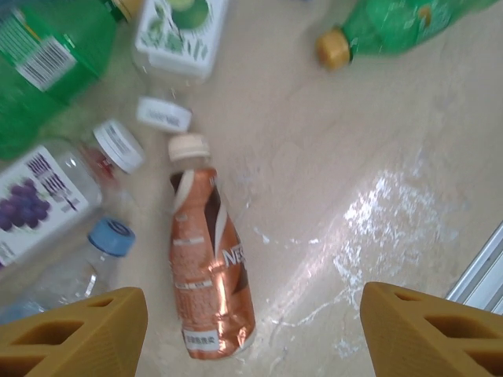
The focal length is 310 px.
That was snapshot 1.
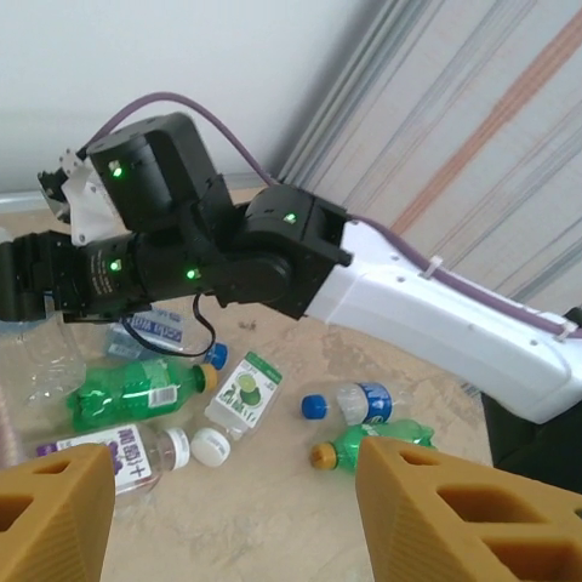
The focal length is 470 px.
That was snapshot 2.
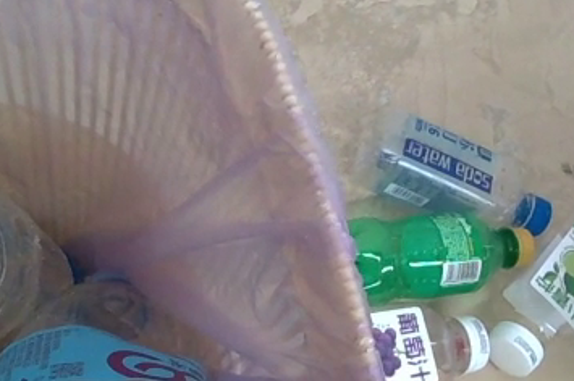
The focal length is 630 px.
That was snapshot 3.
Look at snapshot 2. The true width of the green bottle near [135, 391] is 59 mm.
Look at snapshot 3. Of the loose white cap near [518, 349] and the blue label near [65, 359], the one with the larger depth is the loose white cap.
